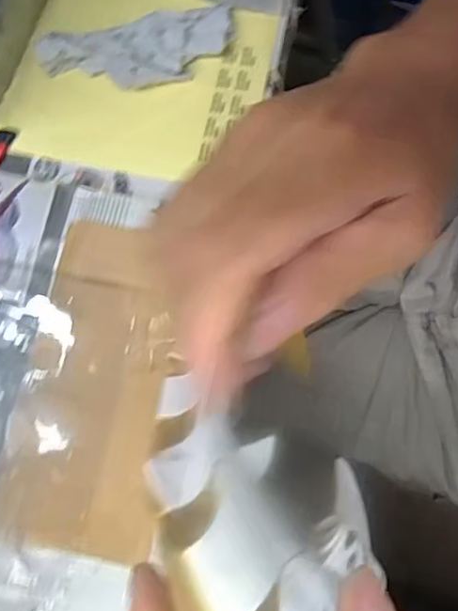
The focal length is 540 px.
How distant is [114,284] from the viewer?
41.5 cm

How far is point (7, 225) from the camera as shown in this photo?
43.5 centimetres

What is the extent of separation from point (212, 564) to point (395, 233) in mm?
134

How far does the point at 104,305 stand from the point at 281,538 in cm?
22.9

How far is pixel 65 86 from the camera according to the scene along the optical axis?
41.8 centimetres

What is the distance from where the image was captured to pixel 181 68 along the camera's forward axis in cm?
38.3

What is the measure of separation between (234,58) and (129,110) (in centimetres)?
9.0

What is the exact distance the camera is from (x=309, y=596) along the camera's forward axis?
8.98 inches

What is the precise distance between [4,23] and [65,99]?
6.5cm

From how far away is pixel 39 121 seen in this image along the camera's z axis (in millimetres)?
426

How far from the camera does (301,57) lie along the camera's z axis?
1.090 m

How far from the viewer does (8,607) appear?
0.434 m

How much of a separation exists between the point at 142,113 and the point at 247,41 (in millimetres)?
98

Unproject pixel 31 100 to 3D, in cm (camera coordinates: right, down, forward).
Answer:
(-15.0, -16.3, 42.5)

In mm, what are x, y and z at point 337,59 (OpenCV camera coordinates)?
(229, -537, 1063)

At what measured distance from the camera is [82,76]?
41.3 cm

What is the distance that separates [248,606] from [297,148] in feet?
0.533

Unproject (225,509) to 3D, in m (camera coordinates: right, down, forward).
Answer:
(0.002, 0.071, 0.234)
